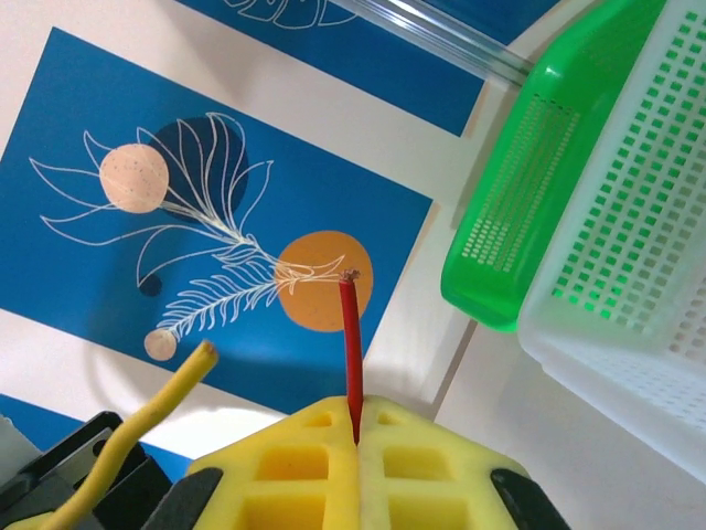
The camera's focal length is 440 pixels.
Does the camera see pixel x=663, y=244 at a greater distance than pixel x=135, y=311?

No.

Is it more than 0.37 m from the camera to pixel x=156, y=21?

Yes.

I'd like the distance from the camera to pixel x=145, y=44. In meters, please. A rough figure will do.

About 0.63 m.

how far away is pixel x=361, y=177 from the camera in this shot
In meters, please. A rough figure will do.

About 0.68 m.

